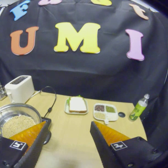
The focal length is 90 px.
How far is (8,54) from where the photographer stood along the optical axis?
0.577 metres

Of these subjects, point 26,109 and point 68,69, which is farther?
point 68,69

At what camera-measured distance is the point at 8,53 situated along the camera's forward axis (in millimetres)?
570

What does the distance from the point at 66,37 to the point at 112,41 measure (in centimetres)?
35.8

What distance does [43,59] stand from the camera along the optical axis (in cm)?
65.2

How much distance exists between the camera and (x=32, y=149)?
52 millimetres

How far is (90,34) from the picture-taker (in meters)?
0.594

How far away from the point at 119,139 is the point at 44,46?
0.755 m

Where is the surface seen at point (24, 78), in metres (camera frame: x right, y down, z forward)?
(-0.440, -0.054, 0.553)

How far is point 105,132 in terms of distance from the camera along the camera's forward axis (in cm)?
10.1

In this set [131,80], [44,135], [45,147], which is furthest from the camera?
[131,80]

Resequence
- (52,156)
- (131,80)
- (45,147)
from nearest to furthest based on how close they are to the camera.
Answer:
(52,156) → (45,147) → (131,80)

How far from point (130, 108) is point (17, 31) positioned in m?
1.215

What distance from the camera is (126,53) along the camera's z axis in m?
0.626

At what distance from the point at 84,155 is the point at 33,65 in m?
0.804

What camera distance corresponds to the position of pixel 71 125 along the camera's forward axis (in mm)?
427

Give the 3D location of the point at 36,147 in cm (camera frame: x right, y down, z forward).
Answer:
(-4.8, 7.9, 6.1)

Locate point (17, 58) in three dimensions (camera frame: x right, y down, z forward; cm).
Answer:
(-59.2, -28.7, 60.9)

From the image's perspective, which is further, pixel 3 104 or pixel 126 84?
pixel 126 84

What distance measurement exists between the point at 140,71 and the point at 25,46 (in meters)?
1.020

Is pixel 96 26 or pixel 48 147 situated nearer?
pixel 48 147

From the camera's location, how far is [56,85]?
0.756 m

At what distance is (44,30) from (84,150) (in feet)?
3.068
